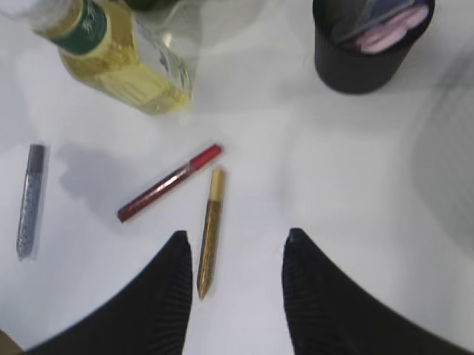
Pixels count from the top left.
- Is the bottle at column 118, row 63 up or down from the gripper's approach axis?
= up
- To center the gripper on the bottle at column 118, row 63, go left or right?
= left
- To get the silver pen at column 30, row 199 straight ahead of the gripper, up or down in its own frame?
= down
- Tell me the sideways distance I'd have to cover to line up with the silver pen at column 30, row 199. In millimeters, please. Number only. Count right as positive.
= -223
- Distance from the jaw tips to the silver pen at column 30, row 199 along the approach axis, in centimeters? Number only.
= 26.1
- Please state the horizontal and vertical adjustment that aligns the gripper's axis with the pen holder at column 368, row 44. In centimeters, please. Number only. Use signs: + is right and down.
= (+9.8, -4.3)
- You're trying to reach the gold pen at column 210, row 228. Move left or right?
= left
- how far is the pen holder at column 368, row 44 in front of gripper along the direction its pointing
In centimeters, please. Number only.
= 16.9
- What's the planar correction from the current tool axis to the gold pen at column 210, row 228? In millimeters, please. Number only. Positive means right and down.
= (-21, +131)
